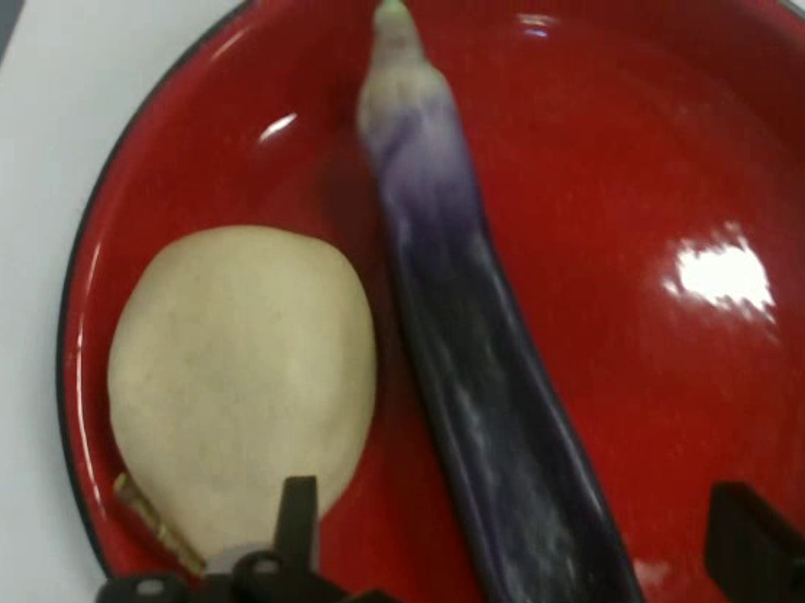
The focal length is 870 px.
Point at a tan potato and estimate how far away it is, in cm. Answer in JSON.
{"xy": [248, 382], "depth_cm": 21.4}
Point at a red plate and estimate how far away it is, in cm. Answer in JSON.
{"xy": [681, 174], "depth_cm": 26.5}
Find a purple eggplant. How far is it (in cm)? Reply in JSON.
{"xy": [478, 333], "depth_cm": 24.6}
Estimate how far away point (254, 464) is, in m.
0.213
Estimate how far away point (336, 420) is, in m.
0.222
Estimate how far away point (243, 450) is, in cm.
21.3
